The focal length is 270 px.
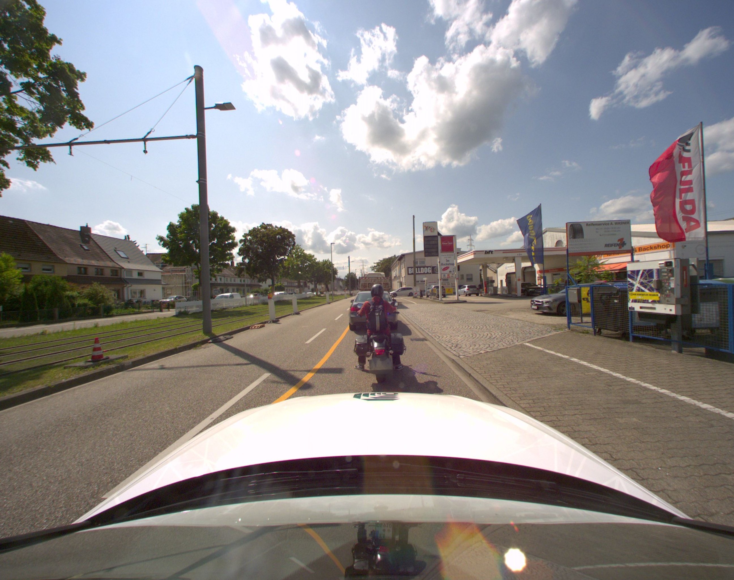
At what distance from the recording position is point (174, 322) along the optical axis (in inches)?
668

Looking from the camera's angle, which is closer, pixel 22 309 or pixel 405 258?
pixel 22 309

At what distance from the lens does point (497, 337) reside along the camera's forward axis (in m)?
7.70

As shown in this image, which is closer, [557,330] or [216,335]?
[557,330]

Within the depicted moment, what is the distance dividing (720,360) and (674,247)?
23457mm

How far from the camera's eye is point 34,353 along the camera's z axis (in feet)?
27.6

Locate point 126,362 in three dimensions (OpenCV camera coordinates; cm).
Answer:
(-562, 167, 627)

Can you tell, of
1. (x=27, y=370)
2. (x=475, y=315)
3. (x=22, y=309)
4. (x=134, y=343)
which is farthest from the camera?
(x=22, y=309)

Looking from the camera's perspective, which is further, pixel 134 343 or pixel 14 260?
pixel 14 260

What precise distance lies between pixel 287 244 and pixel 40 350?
34.4 m

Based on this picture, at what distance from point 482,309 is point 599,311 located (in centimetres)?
918

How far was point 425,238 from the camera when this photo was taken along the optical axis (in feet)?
84.0

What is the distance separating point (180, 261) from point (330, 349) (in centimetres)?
2429

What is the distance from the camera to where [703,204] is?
8.36m

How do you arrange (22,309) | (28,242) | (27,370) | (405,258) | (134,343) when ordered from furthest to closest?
(405,258)
(28,242)
(22,309)
(134,343)
(27,370)

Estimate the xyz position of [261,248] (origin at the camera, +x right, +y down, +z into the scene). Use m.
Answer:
(-16.95, -6.05, 41.97)

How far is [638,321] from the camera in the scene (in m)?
6.75

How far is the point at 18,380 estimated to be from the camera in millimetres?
5176

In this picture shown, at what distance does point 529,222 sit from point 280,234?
3312 cm

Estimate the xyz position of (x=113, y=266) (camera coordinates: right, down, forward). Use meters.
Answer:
(-33.50, -2.85, 35.61)

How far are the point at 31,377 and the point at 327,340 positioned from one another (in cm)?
607

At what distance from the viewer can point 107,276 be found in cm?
3445

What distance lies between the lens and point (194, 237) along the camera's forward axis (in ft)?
79.2
